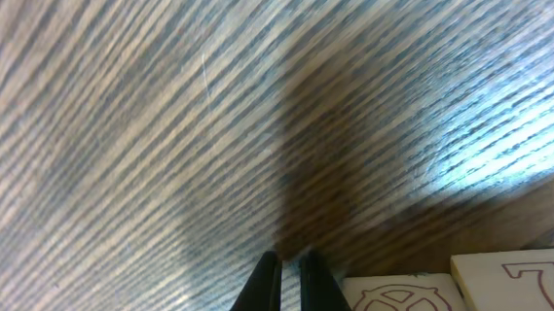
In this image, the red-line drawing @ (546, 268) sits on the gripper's right.
